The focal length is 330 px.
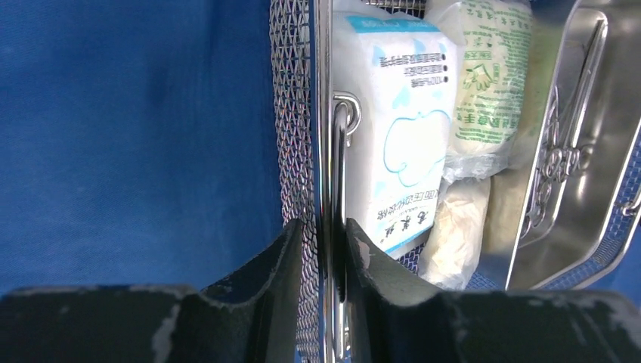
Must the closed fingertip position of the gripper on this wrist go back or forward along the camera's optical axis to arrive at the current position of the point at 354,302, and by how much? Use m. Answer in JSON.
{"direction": "back", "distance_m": 0.044}

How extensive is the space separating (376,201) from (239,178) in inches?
2.78

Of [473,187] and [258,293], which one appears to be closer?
[258,293]

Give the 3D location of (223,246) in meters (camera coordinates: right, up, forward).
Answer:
(-0.056, -0.035, 0.177)

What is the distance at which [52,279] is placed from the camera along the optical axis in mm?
143

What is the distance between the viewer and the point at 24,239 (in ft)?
0.44

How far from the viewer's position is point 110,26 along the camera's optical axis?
0.12 m

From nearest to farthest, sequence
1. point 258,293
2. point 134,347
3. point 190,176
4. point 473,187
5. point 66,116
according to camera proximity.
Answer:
point 134,347 < point 258,293 < point 66,116 < point 190,176 < point 473,187

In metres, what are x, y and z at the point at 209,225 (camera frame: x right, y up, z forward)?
(-0.060, -0.022, 0.169)

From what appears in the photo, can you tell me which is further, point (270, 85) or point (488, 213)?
point (488, 213)

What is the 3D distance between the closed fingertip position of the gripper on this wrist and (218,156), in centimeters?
6.1

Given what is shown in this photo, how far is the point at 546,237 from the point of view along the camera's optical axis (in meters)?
0.33

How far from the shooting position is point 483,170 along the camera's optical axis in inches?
8.49

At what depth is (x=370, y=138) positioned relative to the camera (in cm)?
14.2

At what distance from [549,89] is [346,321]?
18.2cm

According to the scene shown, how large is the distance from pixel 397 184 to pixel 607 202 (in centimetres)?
28.2

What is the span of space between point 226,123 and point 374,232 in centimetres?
9.0

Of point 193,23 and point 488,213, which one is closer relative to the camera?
point 193,23

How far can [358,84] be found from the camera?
0.14m

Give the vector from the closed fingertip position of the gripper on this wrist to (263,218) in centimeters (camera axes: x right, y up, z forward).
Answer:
(-3.3, -0.1, 3.3)

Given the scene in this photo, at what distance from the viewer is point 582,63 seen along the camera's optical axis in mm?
286

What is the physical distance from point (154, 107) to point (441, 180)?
161 millimetres

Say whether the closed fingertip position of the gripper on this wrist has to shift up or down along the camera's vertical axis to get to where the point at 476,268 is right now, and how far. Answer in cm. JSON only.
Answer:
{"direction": "down", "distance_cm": 4.8}

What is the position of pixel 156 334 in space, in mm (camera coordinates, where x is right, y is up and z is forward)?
(-16, -15, 31)

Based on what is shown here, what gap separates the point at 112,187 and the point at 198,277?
64 millimetres

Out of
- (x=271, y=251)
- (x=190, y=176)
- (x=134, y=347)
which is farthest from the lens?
(x=190, y=176)

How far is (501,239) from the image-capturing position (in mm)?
236
